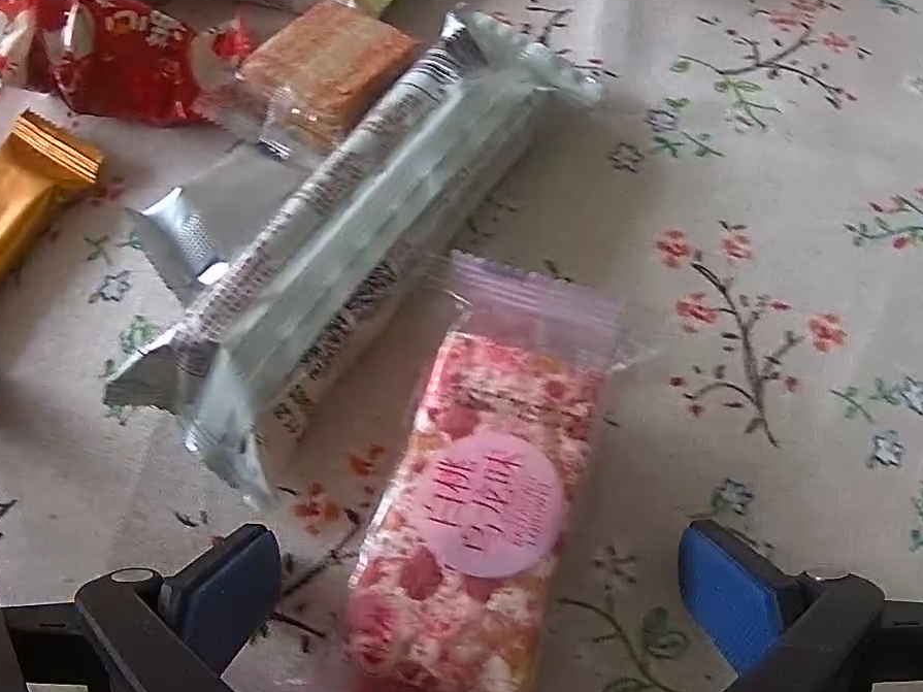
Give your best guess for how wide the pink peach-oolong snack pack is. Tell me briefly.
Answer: To grasp the pink peach-oolong snack pack, the gripper must open about 1.3 inches.
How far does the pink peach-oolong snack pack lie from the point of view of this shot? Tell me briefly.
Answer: The pink peach-oolong snack pack sits 5.2 inches from the camera.
